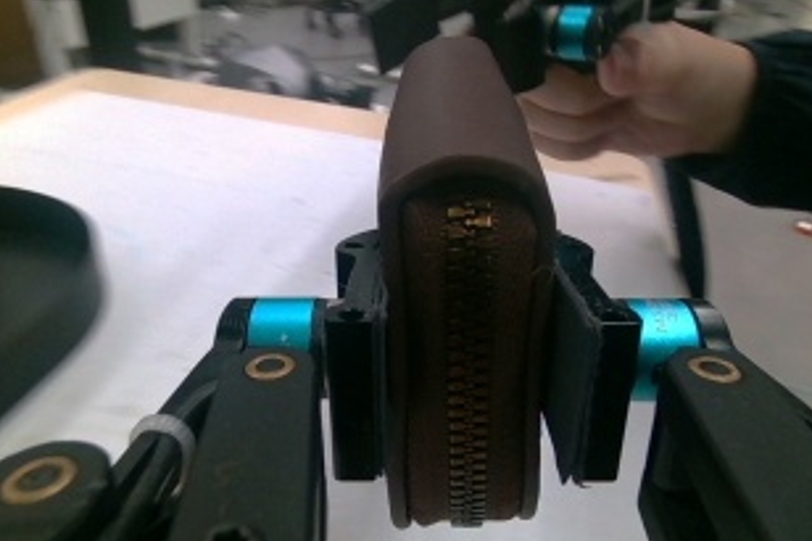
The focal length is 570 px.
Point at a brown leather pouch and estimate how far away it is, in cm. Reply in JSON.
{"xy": [465, 204], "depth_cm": 8.1}
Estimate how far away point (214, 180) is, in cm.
39.2
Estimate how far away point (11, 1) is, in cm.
208.8
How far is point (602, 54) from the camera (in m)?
0.180
